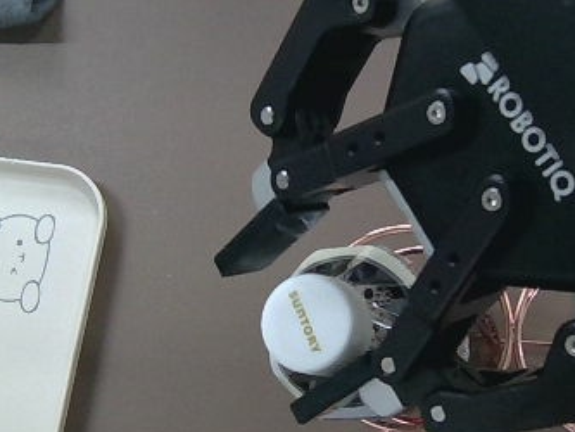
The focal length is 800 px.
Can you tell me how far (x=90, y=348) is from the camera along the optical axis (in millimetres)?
481

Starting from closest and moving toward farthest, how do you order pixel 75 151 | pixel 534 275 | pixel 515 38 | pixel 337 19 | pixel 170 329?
pixel 515 38, pixel 534 275, pixel 337 19, pixel 170 329, pixel 75 151

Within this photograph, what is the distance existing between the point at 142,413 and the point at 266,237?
10.32 inches

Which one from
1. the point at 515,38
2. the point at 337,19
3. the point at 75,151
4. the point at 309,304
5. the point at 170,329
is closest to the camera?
the point at 515,38

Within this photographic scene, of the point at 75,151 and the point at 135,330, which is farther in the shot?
the point at 75,151

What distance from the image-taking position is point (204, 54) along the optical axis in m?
0.51

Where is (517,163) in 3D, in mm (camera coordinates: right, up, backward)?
(51, 12, -175)

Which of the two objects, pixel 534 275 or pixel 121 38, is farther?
pixel 121 38

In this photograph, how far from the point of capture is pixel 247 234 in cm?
24.3

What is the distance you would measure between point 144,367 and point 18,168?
0.476ft

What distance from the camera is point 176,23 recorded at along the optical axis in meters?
0.52

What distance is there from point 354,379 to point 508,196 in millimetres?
81

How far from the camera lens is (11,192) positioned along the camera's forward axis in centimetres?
51.2

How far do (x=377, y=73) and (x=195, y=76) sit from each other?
11.2 centimetres

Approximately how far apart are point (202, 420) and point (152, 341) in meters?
0.06

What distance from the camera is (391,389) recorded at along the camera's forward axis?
0.22m

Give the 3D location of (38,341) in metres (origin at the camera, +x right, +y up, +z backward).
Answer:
(-0.145, -0.074, -0.486)

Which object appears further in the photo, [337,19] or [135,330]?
[135,330]

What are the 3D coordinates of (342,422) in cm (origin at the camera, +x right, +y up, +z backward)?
(3.0, -11.4, -43.9)

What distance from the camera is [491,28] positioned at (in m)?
0.15

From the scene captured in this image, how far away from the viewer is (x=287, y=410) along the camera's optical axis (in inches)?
17.66

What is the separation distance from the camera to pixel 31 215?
0.51 meters

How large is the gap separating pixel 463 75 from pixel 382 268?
0.13 meters
